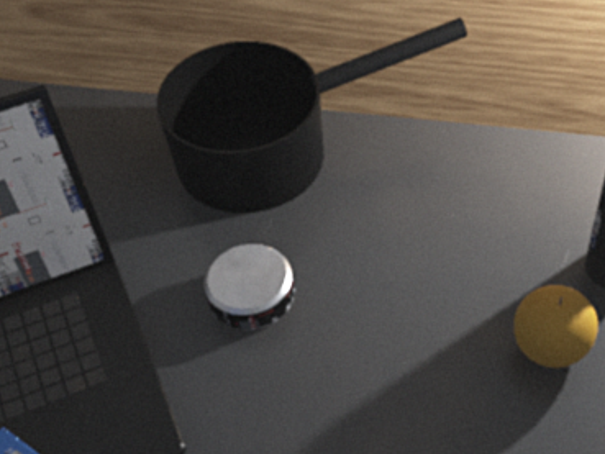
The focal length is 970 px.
Distance of the pot near <259, 112> relative to the can near <250, 287>, in mm? No need to be exact. Answer: Measured in 3D, the distance from the can near <250, 287> to the pot near <259, 112> is 275mm.
distance from camera to the pot near <259, 112>, in mm? No need to be exact. Answer: From the lens, the pot near <259, 112> is about 1134mm away.
How far off is the point at <51, 323> from the point at <448, 205>, in mm? No need to be exact. Answer: Straight-line distance, the point at <448, 205> to the point at <51, 323>: 419mm.
How far away from the viewer does the can near <250, 287> sit, in mm? No need to be exact. Answer: Seen from the camera, the can near <250, 287> lies at a depth of 937mm.
Measure how far the point at <553, 0> and the point at <259, 181> are from each other. Report lengths in mm. No need to be exact. Answer: distance from the point at <553, 0> to the point at <259, 181> is roughly 571mm
Now determine: the point at <553, 0> or the point at <573, 338>, which is farther from the camera? Answer: For the point at <553, 0> versus the point at <573, 338>, the deeper object is the point at <553, 0>.
How far away does the point at <259, 181> sit from the point where this was shot, in mm? No need to be exact. Answer: The point at <259, 181> sits 1005mm from the camera.
Give an estimate of the distance between the point at <530, 241> and the point at <573, 338>. Report lengths in mm. No need to be exact. Answer: Between the point at <530, 241> and the point at <573, 338>, the distance is 168mm.
